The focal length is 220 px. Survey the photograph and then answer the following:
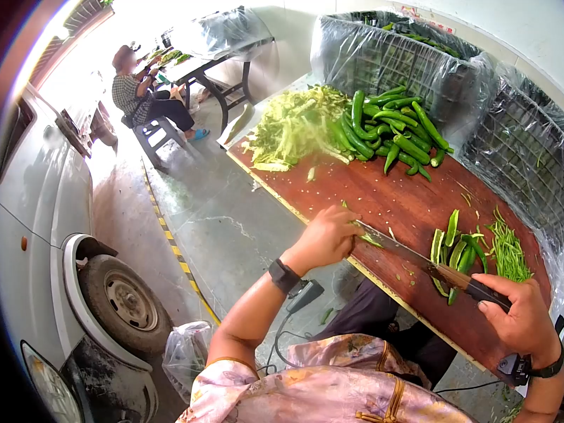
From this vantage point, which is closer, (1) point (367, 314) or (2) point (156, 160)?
(1) point (367, 314)

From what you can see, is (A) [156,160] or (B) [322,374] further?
(A) [156,160]

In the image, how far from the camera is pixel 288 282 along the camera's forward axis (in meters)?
0.337

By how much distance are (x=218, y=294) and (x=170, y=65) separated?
67.82 inches

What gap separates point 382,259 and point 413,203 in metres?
0.148

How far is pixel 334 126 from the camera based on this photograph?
50.2cm

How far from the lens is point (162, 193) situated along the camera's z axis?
5.029 feet

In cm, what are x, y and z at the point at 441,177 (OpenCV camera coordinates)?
(37.9, -8.9, 41.6)

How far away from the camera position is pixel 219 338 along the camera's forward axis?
0.295 meters

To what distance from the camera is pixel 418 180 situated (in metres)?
0.423

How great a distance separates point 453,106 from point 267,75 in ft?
4.838

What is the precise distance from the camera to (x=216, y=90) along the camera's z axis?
128.3cm

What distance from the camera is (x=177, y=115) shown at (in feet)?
5.775

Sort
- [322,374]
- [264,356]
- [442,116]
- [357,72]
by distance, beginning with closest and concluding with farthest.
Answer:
[322,374] < [442,116] < [357,72] < [264,356]

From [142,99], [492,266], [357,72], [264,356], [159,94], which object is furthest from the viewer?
[159,94]

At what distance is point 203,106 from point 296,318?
85.57 inches

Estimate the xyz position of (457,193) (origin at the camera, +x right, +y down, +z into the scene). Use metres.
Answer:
(0.408, -0.049, 0.386)

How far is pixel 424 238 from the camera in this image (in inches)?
14.18

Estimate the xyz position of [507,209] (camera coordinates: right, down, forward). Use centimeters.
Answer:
(56.9, -1.7, 32.8)

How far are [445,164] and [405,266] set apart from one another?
313mm

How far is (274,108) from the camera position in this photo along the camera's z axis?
1.732 feet

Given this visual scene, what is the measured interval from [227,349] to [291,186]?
0.346m

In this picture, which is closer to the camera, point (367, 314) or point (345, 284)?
point (367, 314)
